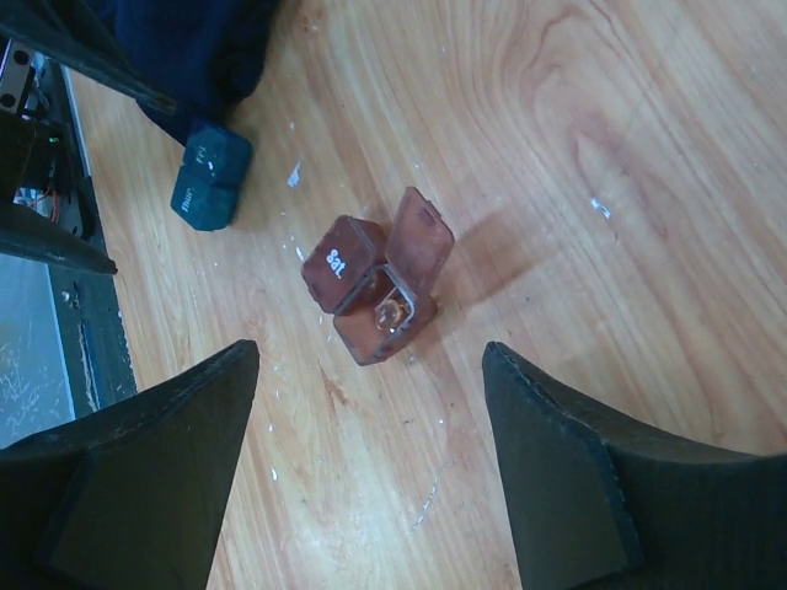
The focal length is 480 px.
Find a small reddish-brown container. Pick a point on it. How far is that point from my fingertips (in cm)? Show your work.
Where the fingertips would meet: at (369, 355), depth ≈ 14.9 cm
Small reddish-brown container: at (367, 279), depth ≈ 19.8 cm
Ahead = object depth - fingertip depth = 19.8 - 14.9 = 4.9 cm
Right of the fingertips ≈ -0.3 cm
Down from the fingertips ≈ -2.5 cm
Total distance = √(ahead² + right² + down²) = √(4.9² + (-0.3)² + (-2.5)²) = 5.5 cm
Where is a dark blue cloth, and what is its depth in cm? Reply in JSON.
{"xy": [198, 49], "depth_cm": 24.7}
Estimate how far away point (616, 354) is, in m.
0.161
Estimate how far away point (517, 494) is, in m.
0.112
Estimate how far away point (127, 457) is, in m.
0.078
